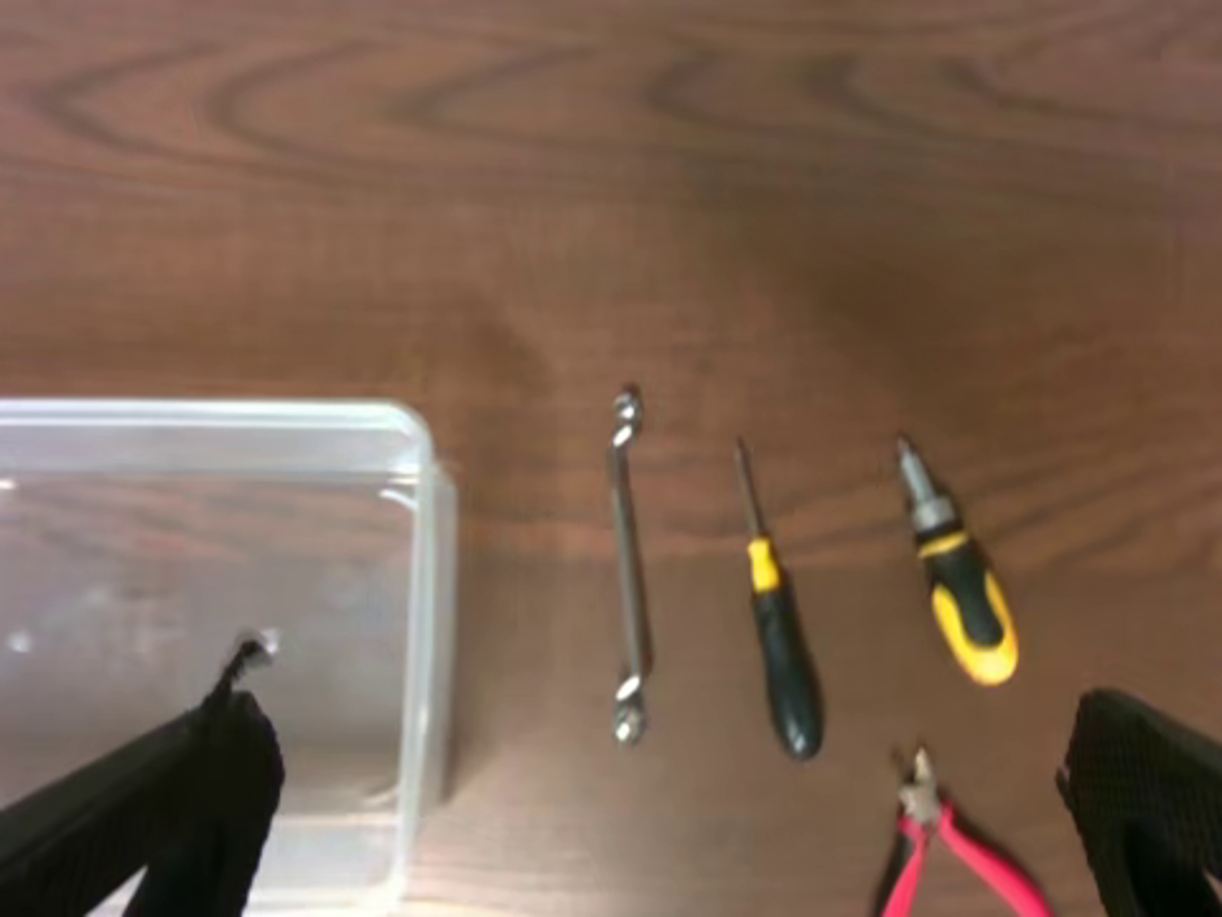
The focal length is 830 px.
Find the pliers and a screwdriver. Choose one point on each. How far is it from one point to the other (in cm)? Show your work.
Pliers: pixel (922, 811), depth ≈ 37.7 cm
Screwdriver: pixel (968, 602), depth ≈ 37.5 cm
Difference in the image plane ≈ 9.8 cm
Depth difference = 37.7 - 37.5 = 0.2 cm
Distance = sqrt(difference in the image plane^2 + depth difference^2) = sqrt(9.8^2 + 0.2^2) = 9.8 cm
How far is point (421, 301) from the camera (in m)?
0.43
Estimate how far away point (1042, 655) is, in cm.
39.6
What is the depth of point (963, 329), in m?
0.43
